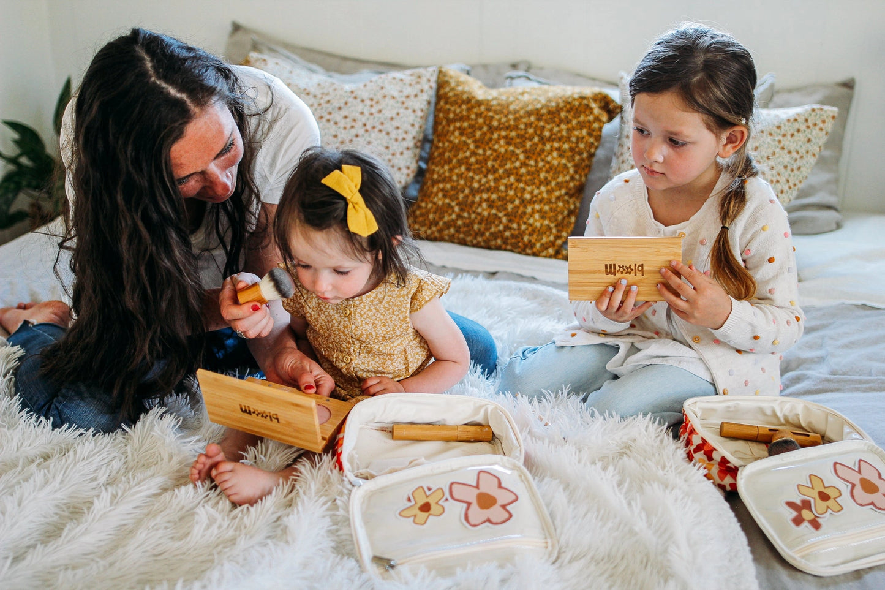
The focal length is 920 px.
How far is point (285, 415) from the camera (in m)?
1.007
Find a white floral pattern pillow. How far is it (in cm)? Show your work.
Pixel: (768, 143)
Edges: (618, 137), (823, 144)
Apparent span = √((823 - 618)² + (144 - 137)²) = 205 px
Actual span ≈ 34.9 cm
Depth = focal length · actual span / apparent span = 920 · 34.9 / 205 = 156.6 cm
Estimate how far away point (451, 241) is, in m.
1.677
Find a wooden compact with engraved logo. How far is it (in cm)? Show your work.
Pixel: (272, 409)
Edges: (200, 388), (340, 429)
Apparent span = √((340 - 200)² + (429 - 388)²) = 146 px
Actual span ≈ 16.3 cm
Depth = focal length · actual span / apparent span = 920 · 16.3 / 146 = 102.7 cm
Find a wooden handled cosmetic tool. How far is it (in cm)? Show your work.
Pixel: (443, 432)
Edges: (392, 431), (494, 433)
Apparent span = √((494 - 392)² + (433 - 431)²) = 102 px
Actual span ≈ 12.0 cm
Depth = focal length · actual span / apparent span = 920 · 12.0 / 102 = 108.2 cm
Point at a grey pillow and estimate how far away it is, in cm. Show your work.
Pixel: (357, 75)
Edges: (228, 40), (501, 85)
Apparent span = √((501 - 228)² + (85 - 40)²) = 277 px
Actual span ≈ 58.1 cm
Depth = focal length · actual span / apparent span = 920 · 58.1 / 277 = 193.0 cm
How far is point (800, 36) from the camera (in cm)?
171.4
